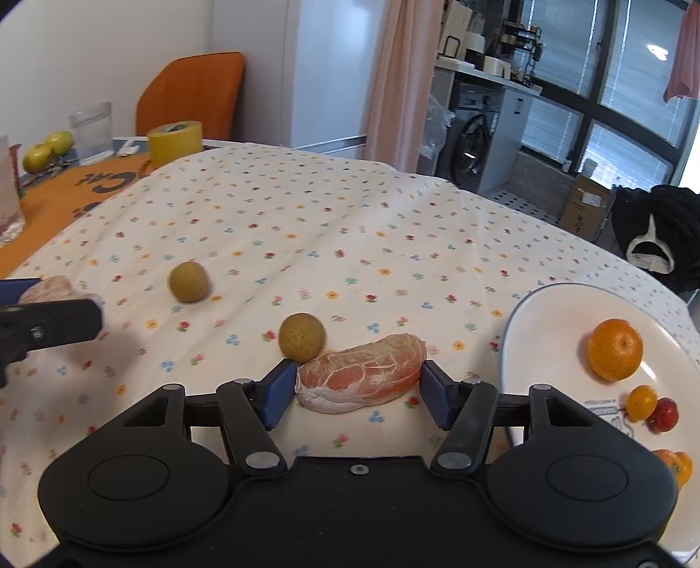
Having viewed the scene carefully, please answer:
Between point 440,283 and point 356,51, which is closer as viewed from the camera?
point 440,283

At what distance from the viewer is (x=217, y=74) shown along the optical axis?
2.515 feet

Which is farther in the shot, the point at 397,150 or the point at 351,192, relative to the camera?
the point at 397,150

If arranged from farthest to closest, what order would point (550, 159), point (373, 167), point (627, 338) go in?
point (550, 159), point (373, 167), point (627, 338)

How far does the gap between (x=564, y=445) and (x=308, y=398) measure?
0.101 meters

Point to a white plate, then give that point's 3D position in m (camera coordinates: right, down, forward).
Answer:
(546, 314), at (0.118, 0.016, 0.181)

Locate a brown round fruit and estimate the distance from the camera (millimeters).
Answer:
(301, 336), 163 millimeters

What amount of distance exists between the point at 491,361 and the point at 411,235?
138 millimetres

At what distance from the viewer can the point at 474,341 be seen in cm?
19.8

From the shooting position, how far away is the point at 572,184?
1.985 meters

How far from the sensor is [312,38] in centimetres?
67.2

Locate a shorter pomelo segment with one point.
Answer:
[364,370]

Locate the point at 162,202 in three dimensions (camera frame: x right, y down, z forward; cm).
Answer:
(-19.3, -8.4, 27.0)

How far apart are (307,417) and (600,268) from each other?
344mm

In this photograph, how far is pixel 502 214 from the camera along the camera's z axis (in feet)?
1.140

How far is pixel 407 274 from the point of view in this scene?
0.791ft

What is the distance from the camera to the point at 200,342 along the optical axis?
0.170 m

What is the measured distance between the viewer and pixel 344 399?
130 millimetres

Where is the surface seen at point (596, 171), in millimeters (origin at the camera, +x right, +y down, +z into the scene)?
(1831, -909, 1909)

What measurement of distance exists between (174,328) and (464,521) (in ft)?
0.611
